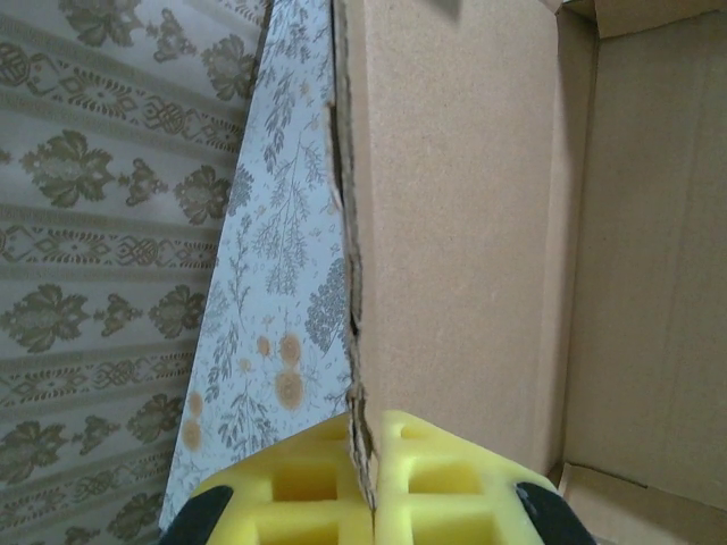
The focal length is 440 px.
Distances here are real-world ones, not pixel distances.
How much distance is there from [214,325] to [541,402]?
1.271 ft

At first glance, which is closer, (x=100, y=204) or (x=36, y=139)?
(x=36, y=139)

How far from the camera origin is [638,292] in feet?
0.817

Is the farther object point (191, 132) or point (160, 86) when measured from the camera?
point (191, 132)

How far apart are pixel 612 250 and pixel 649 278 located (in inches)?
0.95

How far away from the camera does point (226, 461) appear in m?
0.504

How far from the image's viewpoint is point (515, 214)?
0.652 feet

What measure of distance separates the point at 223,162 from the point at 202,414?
0.300 metres

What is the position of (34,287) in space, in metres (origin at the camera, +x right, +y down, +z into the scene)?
(-0.302, 0.013, 0.397)

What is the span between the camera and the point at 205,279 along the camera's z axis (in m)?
0.540

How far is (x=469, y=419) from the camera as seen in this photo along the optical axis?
7.53 inches

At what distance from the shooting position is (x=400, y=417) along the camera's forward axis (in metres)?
0.086

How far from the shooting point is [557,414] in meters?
0.277

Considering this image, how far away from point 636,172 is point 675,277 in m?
0.061

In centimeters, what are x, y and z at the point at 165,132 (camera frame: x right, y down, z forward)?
(-20.5, -14.3, 44.5)

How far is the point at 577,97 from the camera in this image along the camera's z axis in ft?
0.770

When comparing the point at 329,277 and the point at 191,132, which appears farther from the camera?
the point at 191,132
